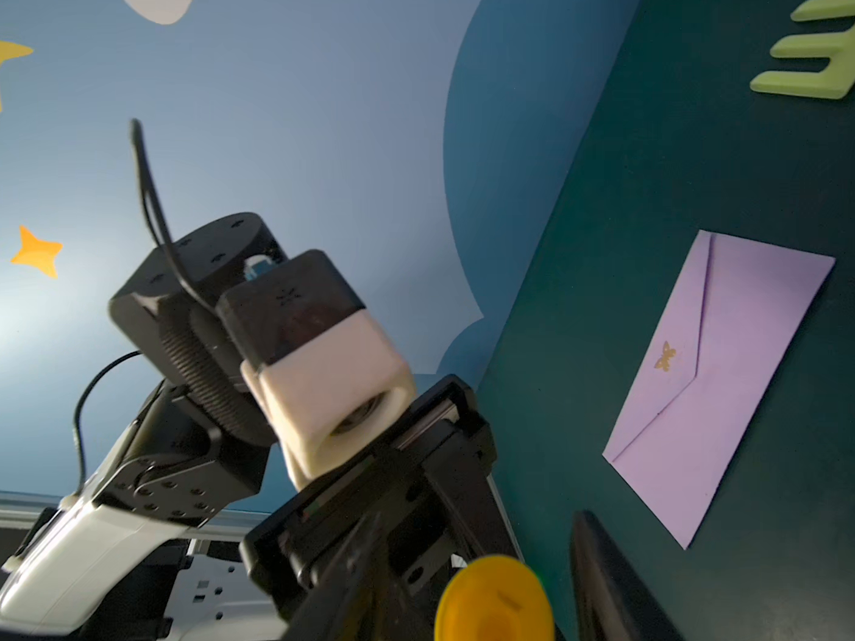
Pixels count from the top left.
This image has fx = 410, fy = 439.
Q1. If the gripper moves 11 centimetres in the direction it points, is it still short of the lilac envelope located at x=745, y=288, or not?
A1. yes

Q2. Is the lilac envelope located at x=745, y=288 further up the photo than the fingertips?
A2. yes

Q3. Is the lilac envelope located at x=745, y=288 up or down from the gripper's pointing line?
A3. down

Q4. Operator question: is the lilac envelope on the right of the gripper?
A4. yes

